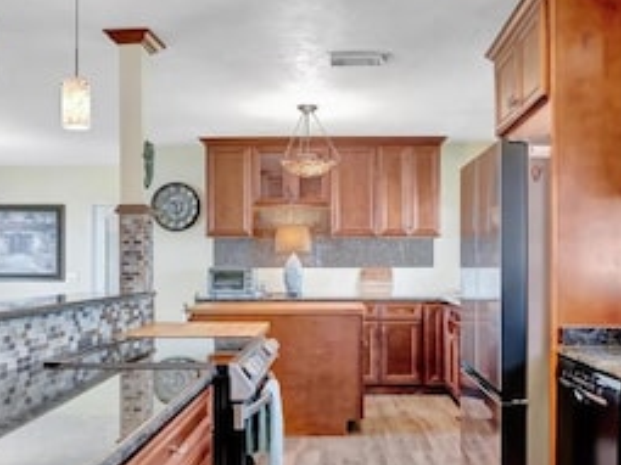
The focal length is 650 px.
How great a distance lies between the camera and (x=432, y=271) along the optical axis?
21.1 feet

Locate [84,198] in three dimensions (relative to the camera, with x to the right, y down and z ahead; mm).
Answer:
(-2652, -385, 7834)

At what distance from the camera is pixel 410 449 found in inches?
163

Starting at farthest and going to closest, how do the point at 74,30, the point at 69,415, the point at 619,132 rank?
the point at 74,30
the point at 619,132
the point at 69,415

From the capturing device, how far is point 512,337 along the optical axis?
2.64 m

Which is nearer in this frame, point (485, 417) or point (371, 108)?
point (485, 417)

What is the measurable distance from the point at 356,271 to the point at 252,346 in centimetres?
414

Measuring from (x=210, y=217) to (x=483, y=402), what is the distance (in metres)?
3.74

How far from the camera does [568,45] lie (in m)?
2.62

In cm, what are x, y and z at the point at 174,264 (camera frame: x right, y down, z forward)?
(-139, 34, 678)

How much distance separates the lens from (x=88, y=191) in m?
7.83

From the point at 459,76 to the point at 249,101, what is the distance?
152 cm

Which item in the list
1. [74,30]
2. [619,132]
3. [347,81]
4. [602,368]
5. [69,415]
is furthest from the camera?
[347,81]

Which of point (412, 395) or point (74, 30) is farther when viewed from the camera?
point (412, 395)

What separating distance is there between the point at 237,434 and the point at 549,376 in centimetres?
133

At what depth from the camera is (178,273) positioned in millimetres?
6764

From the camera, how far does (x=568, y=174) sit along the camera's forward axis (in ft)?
8.55

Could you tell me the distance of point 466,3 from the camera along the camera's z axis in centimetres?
296

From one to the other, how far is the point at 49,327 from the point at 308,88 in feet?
8.82

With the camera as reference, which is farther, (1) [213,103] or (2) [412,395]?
(2) [412,395]

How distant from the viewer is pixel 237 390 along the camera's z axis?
2.04m

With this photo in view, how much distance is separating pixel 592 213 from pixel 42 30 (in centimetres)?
277

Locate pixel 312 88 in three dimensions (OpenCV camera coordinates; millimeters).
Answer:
(25, -953, 4416)
